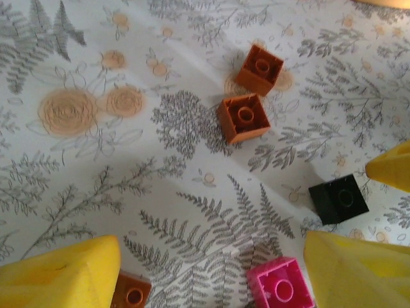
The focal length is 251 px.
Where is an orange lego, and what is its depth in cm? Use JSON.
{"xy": [131, 297], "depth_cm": 14.0}
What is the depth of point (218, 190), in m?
0.19
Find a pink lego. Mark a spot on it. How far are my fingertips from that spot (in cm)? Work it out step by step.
Where the fingertips would meet: at (211, 246), depth ≈ 9.4 cm
Pink lego: at (282, 292), depth ≈ 16.2 cm
Ahead = object depth − fingertip depth = 16.2 − 9.4 = 6.8 cm
Right of the fingertips ≈ 4.7 cm
Down from the fingertips ≈ 5.6 cm
Straight-line distance = √(ahead² + right² + down²) = √(6.8² + 4.7² + 5.6²) = 10.0 cm
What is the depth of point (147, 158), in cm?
18.8
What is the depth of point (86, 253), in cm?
7.6
